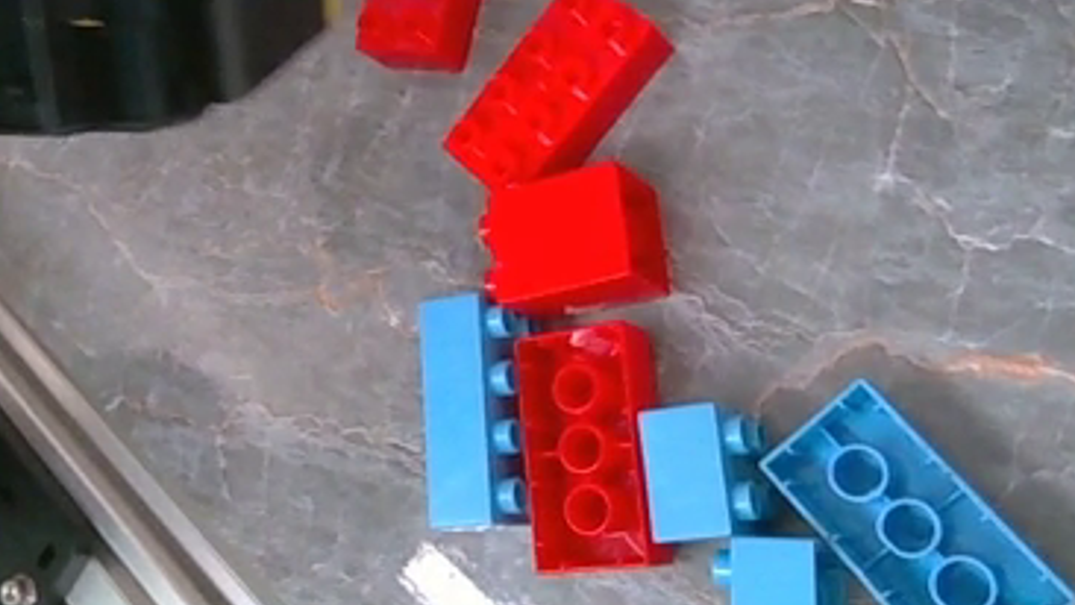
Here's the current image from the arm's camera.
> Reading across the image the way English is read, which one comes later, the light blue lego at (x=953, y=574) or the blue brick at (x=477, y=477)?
the light blue lego
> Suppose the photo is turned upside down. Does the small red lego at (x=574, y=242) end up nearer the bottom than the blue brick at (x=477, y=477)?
yes
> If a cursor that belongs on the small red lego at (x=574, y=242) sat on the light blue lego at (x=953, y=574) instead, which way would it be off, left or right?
right
